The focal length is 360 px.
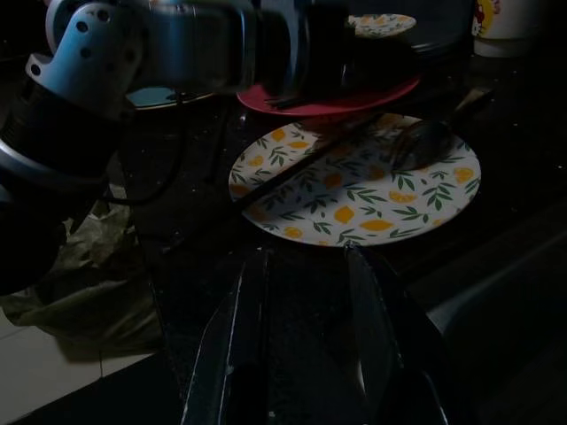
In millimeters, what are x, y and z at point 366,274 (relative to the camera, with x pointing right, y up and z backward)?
(22, -18, -91)

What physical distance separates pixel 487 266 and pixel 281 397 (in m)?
0.15

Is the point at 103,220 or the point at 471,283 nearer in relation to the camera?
the point at 471,283

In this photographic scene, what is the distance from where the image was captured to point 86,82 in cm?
19.2

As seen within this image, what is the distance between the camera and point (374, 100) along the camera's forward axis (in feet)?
1.23

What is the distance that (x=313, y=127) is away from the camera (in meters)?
0.36

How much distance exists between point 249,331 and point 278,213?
19.3 cm

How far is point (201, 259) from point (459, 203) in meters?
0.18

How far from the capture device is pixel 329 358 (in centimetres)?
17.4

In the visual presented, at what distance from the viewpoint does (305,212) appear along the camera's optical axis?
0.26m

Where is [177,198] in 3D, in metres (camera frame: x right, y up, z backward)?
(-0.086, 0.005, -0.299)

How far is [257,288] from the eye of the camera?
85 millimetres

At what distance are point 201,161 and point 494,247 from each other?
0.25 m

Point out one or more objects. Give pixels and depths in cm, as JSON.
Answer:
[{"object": "plate", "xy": [353, 190], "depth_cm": 27.6}]

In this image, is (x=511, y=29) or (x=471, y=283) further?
(x=511, y=29)

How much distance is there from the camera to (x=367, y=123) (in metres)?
0.35

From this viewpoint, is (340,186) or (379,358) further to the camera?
(340,186)

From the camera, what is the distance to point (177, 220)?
0.906 feet
